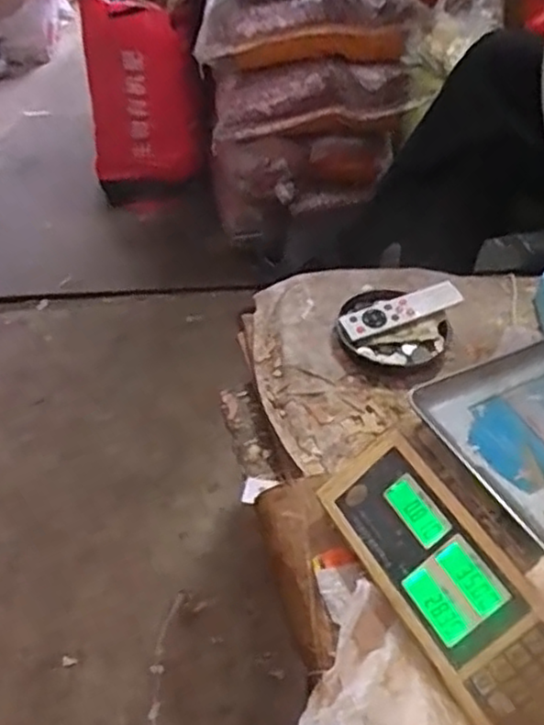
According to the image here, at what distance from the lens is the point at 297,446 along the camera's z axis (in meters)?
0.719

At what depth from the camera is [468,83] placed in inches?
45.50

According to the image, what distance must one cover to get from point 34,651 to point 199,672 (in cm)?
25.4

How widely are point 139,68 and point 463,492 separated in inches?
55.99

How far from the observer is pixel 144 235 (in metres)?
1.848

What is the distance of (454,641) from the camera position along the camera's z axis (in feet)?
1.661

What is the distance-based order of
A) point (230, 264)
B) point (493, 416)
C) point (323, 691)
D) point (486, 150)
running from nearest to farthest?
point (323, 691), point (493, 416), point (486, 150), point (230, 264)

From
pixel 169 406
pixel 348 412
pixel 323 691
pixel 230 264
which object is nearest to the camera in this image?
pixel 323 691

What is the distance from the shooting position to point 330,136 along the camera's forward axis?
5.075 ft

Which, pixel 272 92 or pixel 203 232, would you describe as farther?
pixel 203 232

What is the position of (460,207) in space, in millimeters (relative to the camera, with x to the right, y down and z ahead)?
(323, -262, 1194)

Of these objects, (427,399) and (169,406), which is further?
(169,406)

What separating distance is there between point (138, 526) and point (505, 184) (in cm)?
84.6

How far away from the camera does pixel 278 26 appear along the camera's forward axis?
138.8cm

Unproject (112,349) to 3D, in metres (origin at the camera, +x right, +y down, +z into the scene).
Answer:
(-0.346, -0.027, 1.479)

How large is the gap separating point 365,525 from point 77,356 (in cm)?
102.7

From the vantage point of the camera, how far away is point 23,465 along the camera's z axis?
1.249 metres

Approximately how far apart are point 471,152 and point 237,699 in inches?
36.79

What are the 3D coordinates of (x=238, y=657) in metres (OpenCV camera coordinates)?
(-0.051, 0.452, 1.005)

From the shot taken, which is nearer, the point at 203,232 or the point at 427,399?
the point at 427,399

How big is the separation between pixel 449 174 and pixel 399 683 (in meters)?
0.893

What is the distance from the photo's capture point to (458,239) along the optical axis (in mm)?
1228

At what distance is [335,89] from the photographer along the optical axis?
148.5cm
